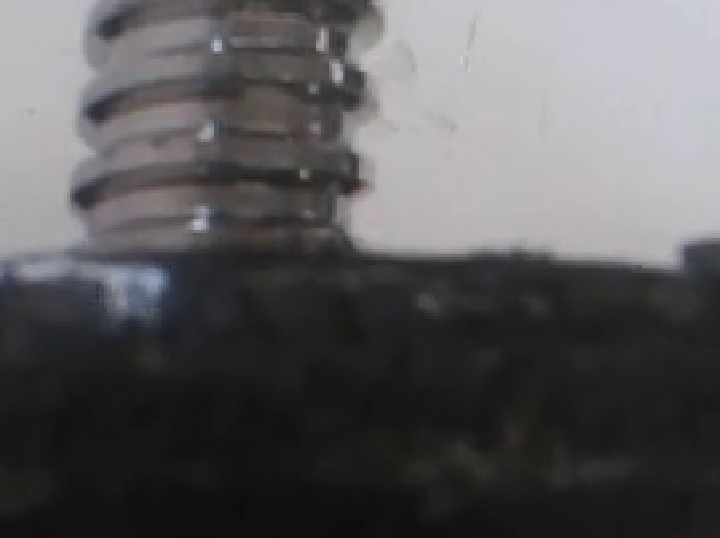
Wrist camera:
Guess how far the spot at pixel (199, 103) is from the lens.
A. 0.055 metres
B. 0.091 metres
B
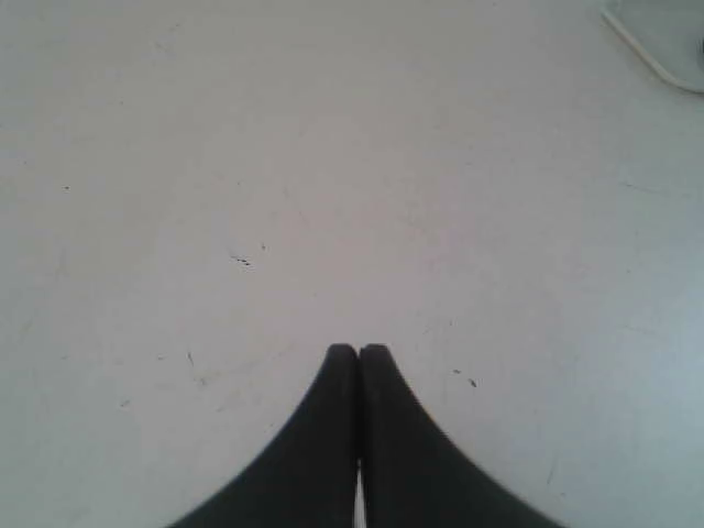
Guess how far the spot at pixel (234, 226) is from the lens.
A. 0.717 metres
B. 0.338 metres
B
